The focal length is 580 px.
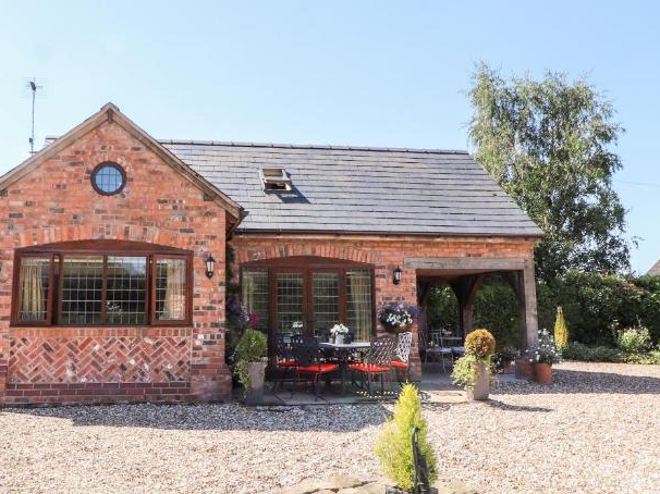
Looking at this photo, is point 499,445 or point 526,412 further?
point 526,412

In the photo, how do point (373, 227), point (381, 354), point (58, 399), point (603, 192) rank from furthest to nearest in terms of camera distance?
point (603, 192), point (373, 227), point (381, 354), point (58, 399)

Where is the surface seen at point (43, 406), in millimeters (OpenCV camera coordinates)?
(-4810, 2688, 9214)

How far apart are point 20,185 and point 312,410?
6.33 meters

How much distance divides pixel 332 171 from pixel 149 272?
702 cm

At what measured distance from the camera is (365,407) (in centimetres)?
1007

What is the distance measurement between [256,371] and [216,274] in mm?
1876

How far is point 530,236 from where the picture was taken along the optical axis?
576 inches

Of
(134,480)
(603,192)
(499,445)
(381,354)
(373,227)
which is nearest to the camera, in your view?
(134,480)

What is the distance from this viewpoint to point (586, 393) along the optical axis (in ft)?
40.8

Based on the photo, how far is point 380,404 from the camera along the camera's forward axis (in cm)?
1014

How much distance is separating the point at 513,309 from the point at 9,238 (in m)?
16.6

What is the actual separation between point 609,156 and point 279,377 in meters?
20.1

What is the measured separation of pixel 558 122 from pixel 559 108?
0.60 m

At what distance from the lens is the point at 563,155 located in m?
26.2

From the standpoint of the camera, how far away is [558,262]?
25195 mm

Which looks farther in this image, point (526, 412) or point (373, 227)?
point (373, 227)

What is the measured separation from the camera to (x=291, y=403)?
10.2 metres

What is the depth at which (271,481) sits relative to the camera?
5.79 metres

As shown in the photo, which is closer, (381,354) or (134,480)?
(134,480)

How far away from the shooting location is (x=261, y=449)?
704 cm

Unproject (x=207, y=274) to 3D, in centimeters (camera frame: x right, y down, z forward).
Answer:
(-224, 51, 1036)

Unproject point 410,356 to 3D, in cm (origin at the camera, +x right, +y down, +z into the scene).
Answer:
(171, 242, 1332)
